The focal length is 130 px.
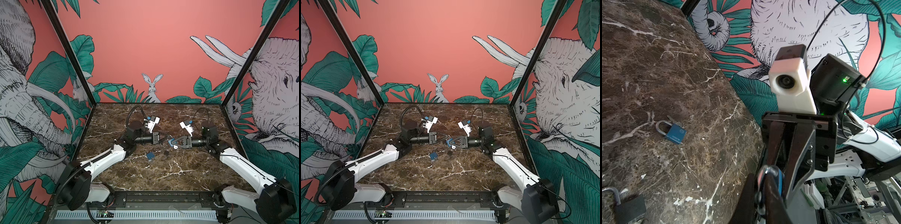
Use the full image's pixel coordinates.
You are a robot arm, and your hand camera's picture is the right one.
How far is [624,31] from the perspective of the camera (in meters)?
0.331

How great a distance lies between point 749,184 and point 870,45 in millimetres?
679

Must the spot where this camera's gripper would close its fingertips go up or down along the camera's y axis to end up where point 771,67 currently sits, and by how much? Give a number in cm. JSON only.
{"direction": "up", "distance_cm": 9.0}

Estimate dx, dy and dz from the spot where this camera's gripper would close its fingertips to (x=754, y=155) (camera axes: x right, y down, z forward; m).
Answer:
(0.011, 0.121, 0.445)

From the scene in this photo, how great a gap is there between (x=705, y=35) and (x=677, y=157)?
1.957 feet

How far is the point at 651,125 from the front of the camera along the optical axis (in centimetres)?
29.2

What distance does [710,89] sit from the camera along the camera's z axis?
0.496m

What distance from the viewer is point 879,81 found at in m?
0.506

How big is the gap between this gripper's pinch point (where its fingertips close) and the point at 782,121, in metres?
0.087

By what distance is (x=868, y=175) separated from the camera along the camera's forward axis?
0.338 metres

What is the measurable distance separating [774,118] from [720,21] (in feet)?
2.085

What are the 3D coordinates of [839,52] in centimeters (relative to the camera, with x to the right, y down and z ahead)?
(37.9, -23.8, 51.0)

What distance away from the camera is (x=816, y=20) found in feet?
1.622

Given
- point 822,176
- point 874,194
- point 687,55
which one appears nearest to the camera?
point 822,176

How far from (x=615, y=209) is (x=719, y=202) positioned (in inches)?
7.72

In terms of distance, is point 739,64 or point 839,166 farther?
point 739,64

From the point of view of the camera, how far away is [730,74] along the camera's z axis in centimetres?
70.1

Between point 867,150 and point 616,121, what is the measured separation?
523 millimetres

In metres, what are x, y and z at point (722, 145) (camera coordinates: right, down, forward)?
(-0.095, 0.103, 0.423)

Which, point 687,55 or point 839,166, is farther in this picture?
point 687,55

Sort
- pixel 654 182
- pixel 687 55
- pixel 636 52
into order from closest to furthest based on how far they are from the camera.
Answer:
pixel 654 182 → pixel 636 52 → pixel 687 55

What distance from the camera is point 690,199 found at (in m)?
0.289

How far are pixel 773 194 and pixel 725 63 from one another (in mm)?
696

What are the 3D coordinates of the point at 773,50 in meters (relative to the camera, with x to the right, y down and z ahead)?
(0.106, -0.276, 0.589)

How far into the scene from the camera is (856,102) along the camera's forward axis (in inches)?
22.25

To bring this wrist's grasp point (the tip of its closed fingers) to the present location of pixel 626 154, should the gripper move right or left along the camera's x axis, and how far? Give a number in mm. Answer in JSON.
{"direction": "left", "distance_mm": 228}

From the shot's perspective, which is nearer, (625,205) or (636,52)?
(625,205)
